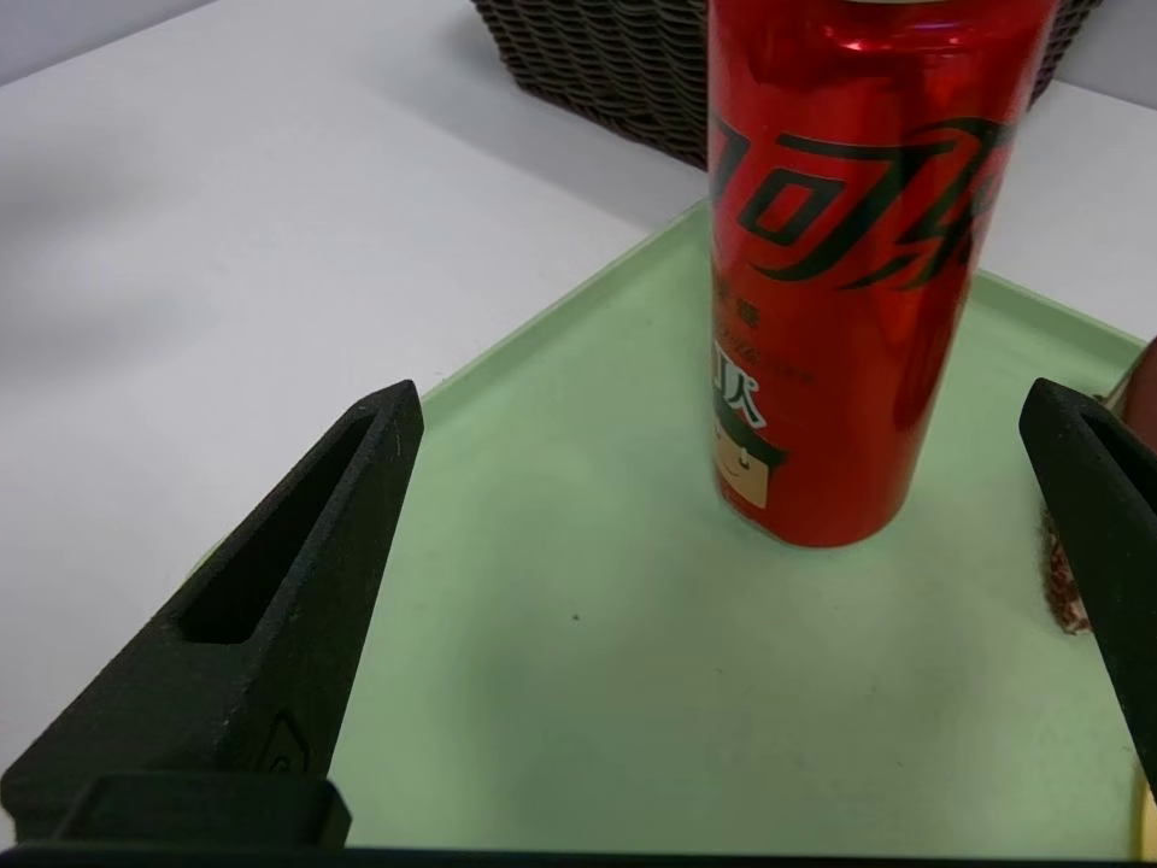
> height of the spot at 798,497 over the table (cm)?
3.0
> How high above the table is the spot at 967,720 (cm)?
0.0
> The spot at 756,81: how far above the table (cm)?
13.5
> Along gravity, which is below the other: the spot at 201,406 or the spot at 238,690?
spot at 201,406
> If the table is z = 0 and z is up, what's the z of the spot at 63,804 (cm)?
13.8
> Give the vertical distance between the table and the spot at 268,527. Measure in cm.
12.7
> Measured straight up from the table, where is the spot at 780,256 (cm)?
10.4
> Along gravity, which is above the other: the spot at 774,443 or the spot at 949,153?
spot at 949,153
